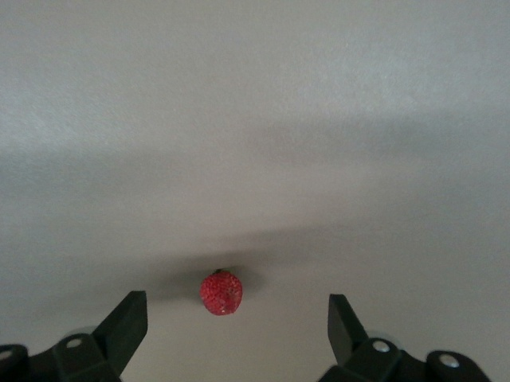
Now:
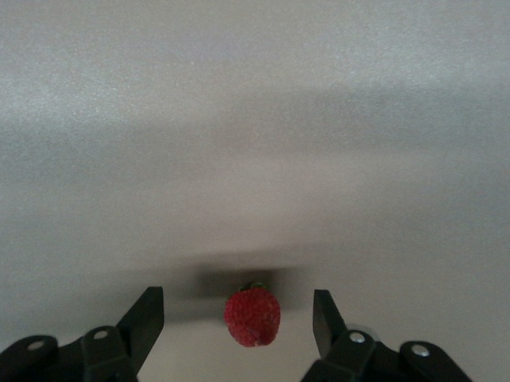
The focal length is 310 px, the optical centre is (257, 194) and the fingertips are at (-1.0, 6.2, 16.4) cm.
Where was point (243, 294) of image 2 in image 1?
[214, 276]
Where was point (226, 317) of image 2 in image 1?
[201, 292]
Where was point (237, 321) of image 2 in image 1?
[209, 295]
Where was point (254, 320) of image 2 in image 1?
[221, 293]
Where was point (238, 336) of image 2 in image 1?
[210, 305]
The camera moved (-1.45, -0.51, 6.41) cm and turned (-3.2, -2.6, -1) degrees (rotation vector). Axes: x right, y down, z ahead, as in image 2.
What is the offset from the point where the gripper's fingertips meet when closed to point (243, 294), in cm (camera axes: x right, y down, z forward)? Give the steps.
Same point in image 1: (214, 276)
Lens distortion: small
With the camera's turn undone = (214, 276) rotated by (3.2, 2.6, 1) degrees = (227, 257)
Disparity in y = 257 - 294 = -37 px
Pixels from centre = 257 - 194 = 63 px
Depth = (focal length * move down - pixels from centre * move ahead) / disparity = (310 * (-0.51) - 63 * 6.41) / (-37) = (-158.1 - 403.83) / (-37) = -561.93 / (-37) = 15.2 cm
Right of the camera = (x - centre x) * depth / focal length = (243 - 257) * 15.2 / 310 = -0.7 cm
Down from the camera = (y - centre y) * depth / focal length = (294 - 194) * 15.2 / 310 = 4.9 cm
Offset = (right, down, depth) - fingertips = (-0.7, 4.9, 15.2) - (-1.0, 6.2, 16.4) = (0.3, -1.3, -1.2) cm
Is that point where the fingertips would close? maybe
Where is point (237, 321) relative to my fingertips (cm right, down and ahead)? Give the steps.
Same point in image 1: (209, 295)
Lens distortion: small
With the camera's turn undone = (209, 295) rotated by (3.2, 2.6, 1) degrees = (222, 275)
Disparity in y = 275 - 321 = -46 px
Pixels from centre = 275 - 194 = 81 px
Depth = (focal length * move down - pixels from centre * move ahead) / disparity = (310 * (-0.51) - 81 * 6.41) / (-46) = (-158.1 - 519.21) / (-46) = -677.31 / (-46) = 14.7 cm
Right of the camera = (x - centre x) * depth / focal length = (237 - 257) * 14.7 / 310 = -0.9 cm
Down from the camera = (y - centre y) * depth / focal length = (321 - 194) * 14.7 / 310 = 6.0 cm
Offset = (right, down, depth) - fingertips = (-0.9, 6.0, 14.7) - (-1.0, 6.2, 16.4) = (0.1, -0.2, -1.7) cm
Is that point where the fingertips would close? yes
